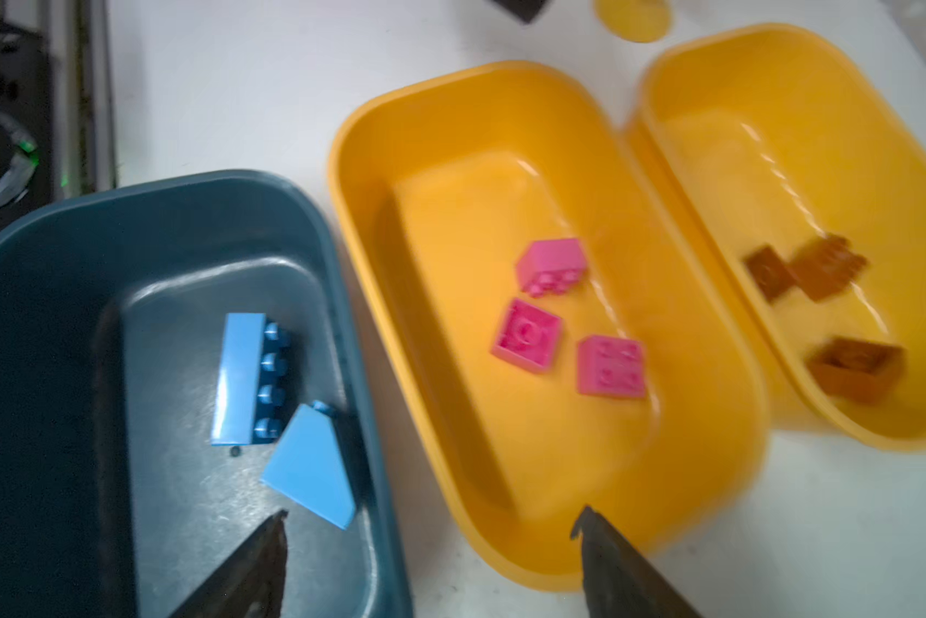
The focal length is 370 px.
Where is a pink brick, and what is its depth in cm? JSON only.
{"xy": [531, 328], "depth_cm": 22.0}
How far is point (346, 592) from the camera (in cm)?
19.2
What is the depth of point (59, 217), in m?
0.173
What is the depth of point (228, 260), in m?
0.230
